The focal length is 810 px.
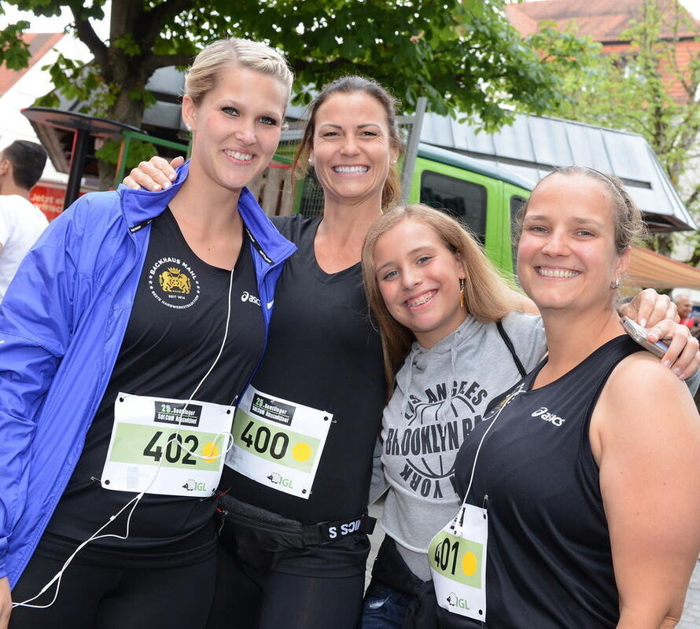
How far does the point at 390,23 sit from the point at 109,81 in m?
3.30

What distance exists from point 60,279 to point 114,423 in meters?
0.42

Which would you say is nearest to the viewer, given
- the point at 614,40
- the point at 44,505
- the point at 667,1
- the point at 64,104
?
the point at 44,505

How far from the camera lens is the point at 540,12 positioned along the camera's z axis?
41.9m

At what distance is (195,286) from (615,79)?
23309mm

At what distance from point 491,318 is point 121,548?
1280 mm

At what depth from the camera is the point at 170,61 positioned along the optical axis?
29.1 feet

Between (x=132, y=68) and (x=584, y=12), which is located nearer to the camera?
(x=132, y=68)

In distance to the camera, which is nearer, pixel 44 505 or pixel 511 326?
pixel 44 505

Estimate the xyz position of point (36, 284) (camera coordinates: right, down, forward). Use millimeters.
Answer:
(-821, -79, 2111)

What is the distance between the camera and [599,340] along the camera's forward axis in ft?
6.38

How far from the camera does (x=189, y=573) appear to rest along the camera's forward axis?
2375 mm

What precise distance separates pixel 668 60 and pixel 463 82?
1623 cm

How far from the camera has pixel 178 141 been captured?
12820mm

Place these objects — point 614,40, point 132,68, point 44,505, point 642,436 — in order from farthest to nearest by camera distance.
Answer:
point 614,40, point 132,68, point 44,505, point 642,436

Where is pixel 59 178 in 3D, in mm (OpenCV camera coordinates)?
(-8650, -4062, 24000)

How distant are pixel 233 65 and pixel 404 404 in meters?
1.16

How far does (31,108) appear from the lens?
295 inches

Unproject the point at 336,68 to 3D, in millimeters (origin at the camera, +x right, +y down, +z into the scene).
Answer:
(-148, -2646, 8680)

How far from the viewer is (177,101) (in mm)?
11148

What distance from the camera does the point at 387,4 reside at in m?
7.79

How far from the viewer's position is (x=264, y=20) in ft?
26.1

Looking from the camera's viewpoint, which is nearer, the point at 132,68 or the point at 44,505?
the point at 44,505
